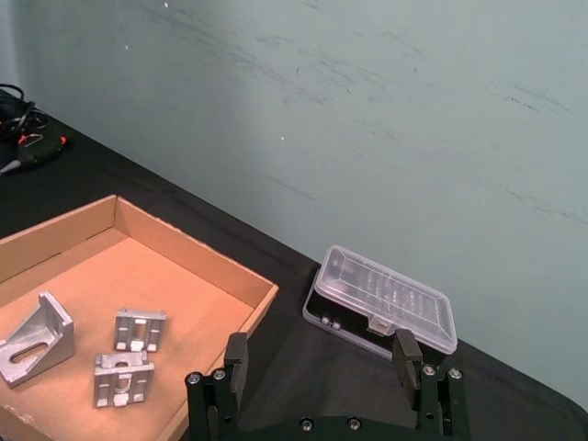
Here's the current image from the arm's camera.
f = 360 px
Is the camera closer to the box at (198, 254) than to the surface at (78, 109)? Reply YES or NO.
YES
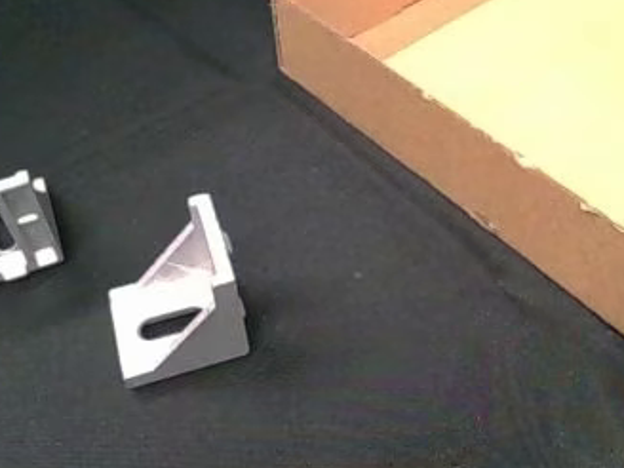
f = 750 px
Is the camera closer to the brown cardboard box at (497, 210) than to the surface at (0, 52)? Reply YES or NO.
YES
